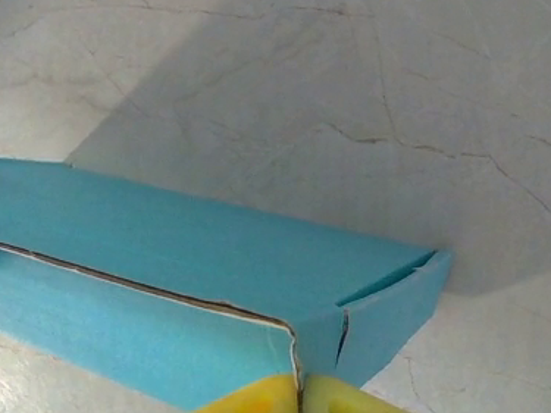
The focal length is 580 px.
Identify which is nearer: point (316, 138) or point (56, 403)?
point (316, 138)

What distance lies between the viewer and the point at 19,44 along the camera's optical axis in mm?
309

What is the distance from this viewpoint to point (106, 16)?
0.28 m

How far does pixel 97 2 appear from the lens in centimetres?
28.5

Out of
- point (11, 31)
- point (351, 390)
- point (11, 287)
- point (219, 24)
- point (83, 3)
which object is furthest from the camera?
point (11, 31)

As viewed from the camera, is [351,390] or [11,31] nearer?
[351,390]

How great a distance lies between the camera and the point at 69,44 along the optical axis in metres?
0.29

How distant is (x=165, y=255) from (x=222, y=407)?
7.0 centimetres

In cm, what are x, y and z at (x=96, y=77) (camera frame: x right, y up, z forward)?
(-9.0, 6.5, 28.9)

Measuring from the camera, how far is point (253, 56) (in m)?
0.25

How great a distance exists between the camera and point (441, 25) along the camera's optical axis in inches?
8.58

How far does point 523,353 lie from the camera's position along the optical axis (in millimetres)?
216

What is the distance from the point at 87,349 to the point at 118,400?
18.6 cm

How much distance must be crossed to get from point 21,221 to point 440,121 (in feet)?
0.50

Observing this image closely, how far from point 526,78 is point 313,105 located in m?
0.08

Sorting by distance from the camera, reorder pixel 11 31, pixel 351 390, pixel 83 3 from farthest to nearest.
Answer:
pixel 11 31, pixel 83 3, pixel 351 390

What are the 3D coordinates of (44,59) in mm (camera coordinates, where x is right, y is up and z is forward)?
(-121, 77, 302)

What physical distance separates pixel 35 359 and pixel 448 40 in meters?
0.27

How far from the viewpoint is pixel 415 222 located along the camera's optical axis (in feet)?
0.75

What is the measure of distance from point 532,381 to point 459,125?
10.0 centimetres

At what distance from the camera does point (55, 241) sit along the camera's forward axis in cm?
14.0

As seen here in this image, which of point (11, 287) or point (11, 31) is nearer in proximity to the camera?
point (11, 287)

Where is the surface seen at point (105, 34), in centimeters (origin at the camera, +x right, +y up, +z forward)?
(-8.4, 8.5, 28.5)
